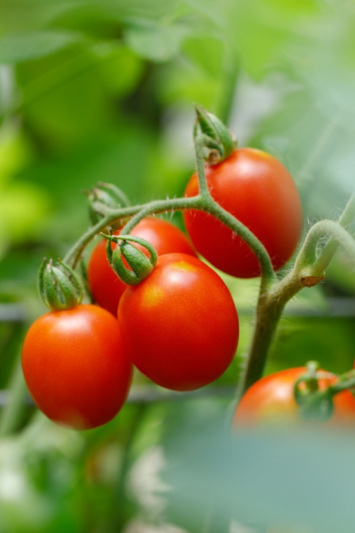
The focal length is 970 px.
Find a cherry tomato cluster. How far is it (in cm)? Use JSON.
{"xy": [164, 302], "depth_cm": 23.3}
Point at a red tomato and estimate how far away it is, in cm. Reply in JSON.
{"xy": [180, 323], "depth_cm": 23.3}
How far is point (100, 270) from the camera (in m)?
0.263
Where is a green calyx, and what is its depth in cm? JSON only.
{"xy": [313, 395], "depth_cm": 21.6}
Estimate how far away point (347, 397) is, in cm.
21.9
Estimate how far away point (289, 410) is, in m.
0.221
